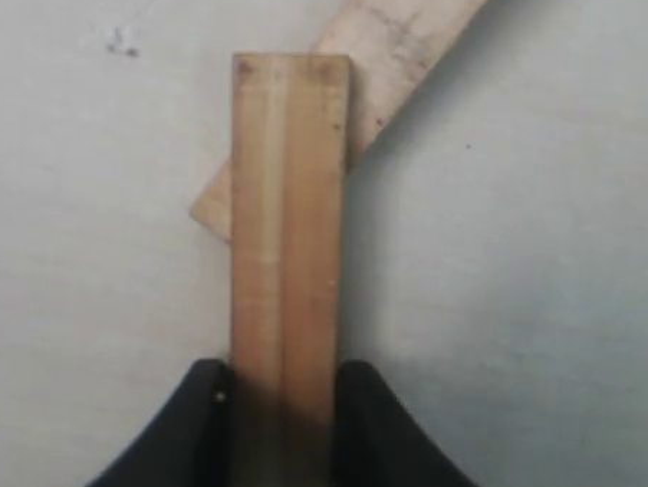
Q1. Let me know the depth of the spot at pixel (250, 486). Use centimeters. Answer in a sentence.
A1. The spot at pixel (250, 486) lies at roughly 8 cm from the camera.

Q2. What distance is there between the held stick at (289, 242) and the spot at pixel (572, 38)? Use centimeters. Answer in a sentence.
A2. Between the held stick at (289, 242) and the spot at pixel (572, 38), the distance is 7 cm.

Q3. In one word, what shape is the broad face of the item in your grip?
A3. Rectangular

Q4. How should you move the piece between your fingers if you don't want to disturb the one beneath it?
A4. Lift it straight up before moving it sideways, so it doesn't drag the lower piece along.

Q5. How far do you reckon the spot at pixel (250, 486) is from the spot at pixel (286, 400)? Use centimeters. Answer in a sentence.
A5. The spot at pixel (286, 400) lies at a distance from the spot at pixel (250, 486) of about 2 cm.

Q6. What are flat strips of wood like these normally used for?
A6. They are commonly used for building, crafts or simple woodworking.

